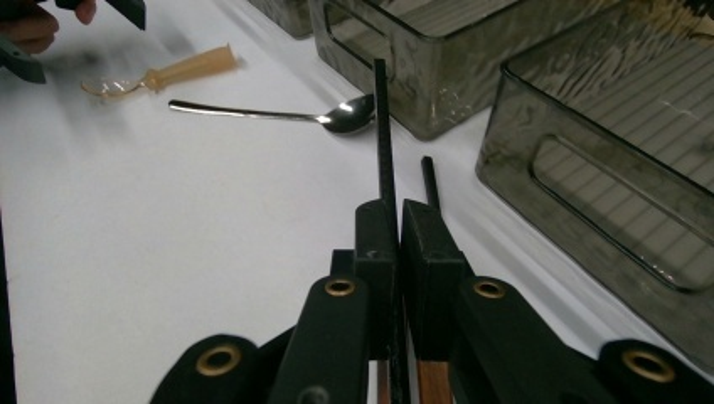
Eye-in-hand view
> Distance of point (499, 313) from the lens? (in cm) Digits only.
6.2
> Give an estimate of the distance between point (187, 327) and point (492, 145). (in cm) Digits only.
19.0
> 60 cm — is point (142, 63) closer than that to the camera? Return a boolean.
true
